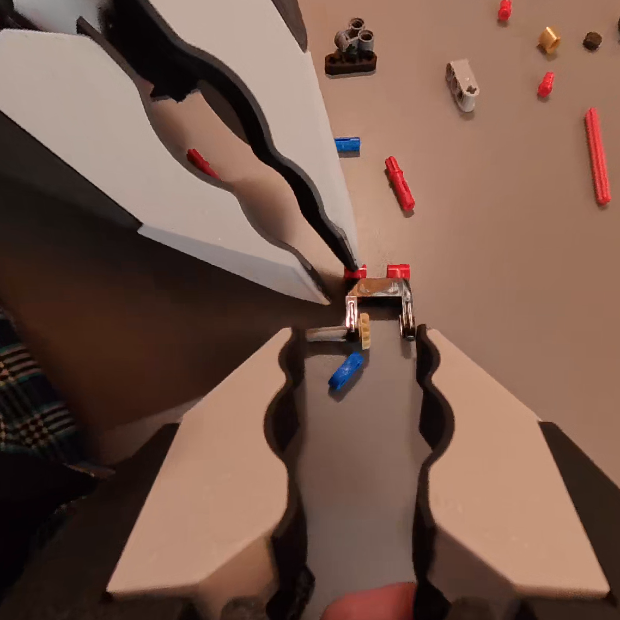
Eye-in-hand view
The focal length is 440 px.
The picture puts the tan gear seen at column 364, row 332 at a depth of 157 millimeters.
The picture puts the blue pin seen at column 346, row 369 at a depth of 151 millimeters.
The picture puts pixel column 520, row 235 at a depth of 178 millimeters.
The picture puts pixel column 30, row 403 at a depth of 139 millimeters.
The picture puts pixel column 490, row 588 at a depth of 57 millimeters.
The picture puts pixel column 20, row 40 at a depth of 107 millimeters.
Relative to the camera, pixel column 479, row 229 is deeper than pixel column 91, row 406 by 24 millimeters.
